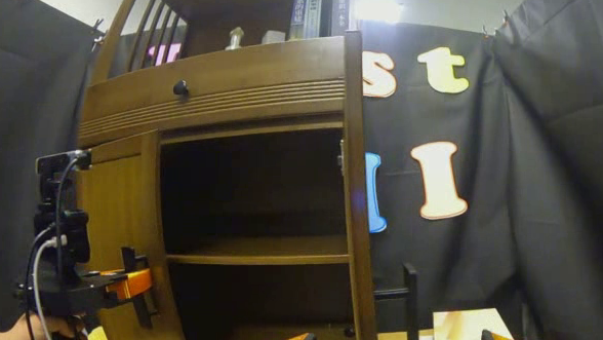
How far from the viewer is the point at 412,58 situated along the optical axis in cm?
131.6

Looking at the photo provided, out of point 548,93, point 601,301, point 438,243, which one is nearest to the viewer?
point 601,301

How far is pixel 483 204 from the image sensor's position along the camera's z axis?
3.702 feet

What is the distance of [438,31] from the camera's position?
1353mm

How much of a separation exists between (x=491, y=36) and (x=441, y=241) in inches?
45.54

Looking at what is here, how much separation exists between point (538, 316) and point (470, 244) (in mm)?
425

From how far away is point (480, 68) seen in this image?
127.9 centimetres

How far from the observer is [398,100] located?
1.267 meters

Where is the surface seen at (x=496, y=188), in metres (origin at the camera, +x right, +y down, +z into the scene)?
(0.752, 0.072, 1.117)

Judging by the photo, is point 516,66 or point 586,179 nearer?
point 586,179

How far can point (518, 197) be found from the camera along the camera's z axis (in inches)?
38.18

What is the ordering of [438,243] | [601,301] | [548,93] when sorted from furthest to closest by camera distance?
[438,243], [548,93], [601,301]

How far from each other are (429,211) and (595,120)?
0.713 metres

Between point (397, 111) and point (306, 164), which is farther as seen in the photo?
point (397, 111)

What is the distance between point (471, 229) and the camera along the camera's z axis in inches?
44.49

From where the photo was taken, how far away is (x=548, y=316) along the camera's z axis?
72.3 centimetres

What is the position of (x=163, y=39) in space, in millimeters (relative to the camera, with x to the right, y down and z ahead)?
(-461, -456, 908)

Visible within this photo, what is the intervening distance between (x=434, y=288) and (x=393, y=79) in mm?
969

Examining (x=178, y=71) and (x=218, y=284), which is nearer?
(x=178, y=71)

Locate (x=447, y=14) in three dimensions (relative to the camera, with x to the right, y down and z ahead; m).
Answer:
(0.673, -0.928, 1.408)

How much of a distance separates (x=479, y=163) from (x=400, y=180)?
0.343m

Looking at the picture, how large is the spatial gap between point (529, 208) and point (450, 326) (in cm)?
56.3

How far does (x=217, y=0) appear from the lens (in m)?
0.885
